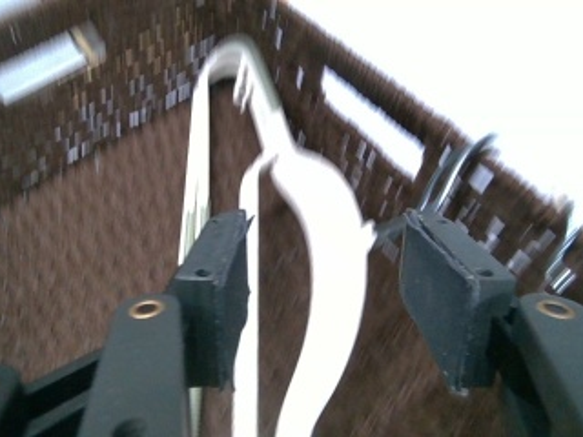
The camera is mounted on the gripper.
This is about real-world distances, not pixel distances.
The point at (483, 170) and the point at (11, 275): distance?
~310 millimetres
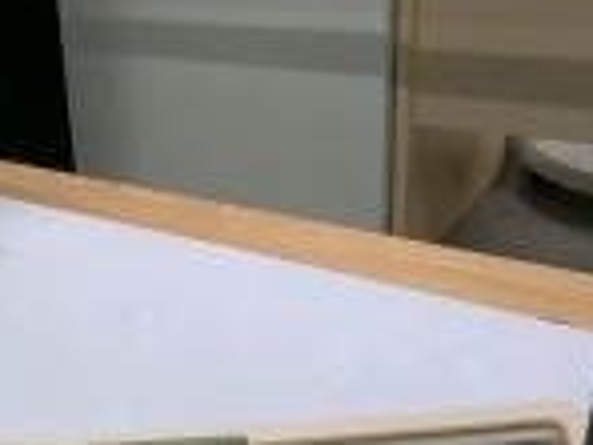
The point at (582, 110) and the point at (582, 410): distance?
~1190 millimetres
